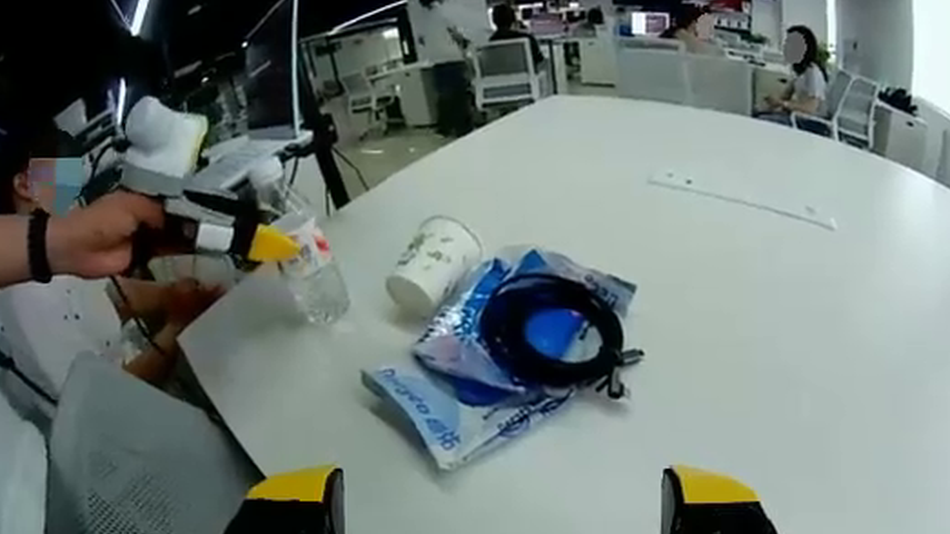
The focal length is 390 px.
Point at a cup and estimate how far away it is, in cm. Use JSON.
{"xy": [444, 249], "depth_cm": 34.6}
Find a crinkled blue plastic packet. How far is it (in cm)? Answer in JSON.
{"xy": [456, 398], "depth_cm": 27.6}
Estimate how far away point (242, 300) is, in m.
0.448
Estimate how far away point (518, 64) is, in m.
2.507
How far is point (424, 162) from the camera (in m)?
0.730
